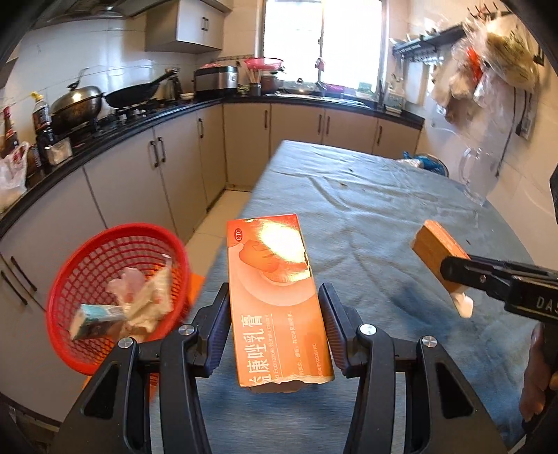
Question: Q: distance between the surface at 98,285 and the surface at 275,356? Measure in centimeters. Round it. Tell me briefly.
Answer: About 30 cm apart.

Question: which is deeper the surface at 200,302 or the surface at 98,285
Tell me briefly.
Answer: The surface at 98,285, by depth.

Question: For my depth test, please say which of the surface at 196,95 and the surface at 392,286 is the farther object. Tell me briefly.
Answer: The surface at 196,95, by depth.

